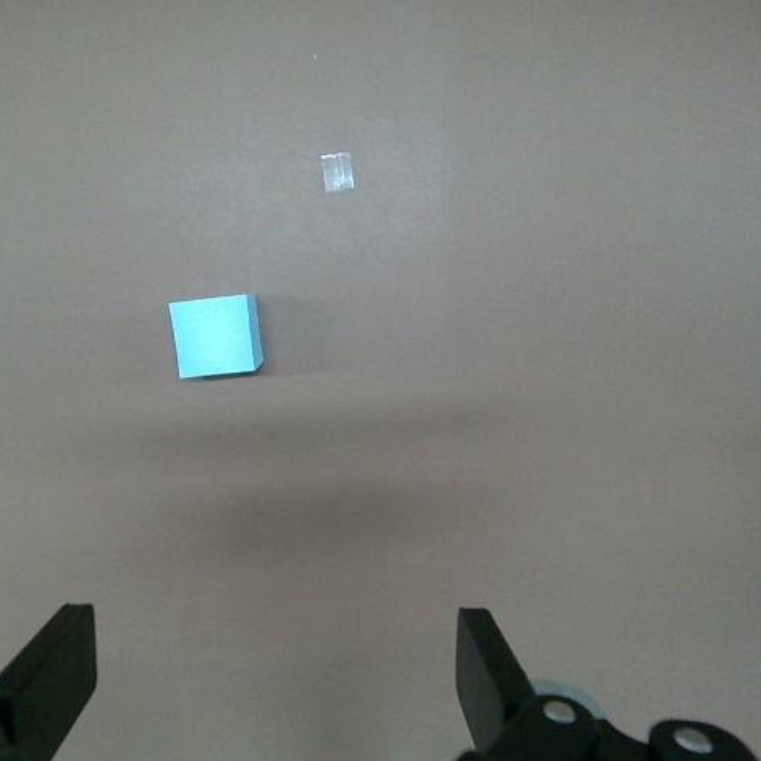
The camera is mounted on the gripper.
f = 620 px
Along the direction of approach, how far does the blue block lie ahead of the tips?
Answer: 32.9 cm
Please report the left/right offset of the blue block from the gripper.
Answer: left: 7.0 cm
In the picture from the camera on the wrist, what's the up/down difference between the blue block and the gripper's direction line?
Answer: up: 7.3 cm
